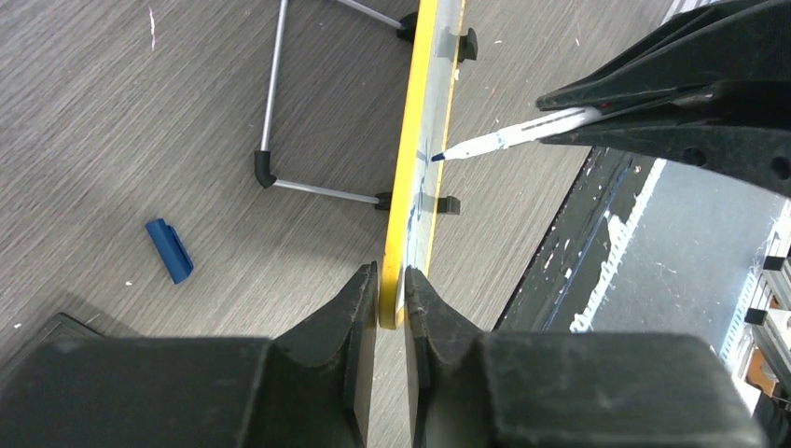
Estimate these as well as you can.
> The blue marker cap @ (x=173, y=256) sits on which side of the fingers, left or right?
That's left.
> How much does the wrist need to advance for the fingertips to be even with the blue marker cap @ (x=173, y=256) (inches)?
Approx. 2.6 inches.
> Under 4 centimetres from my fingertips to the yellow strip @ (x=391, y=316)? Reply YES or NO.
YES
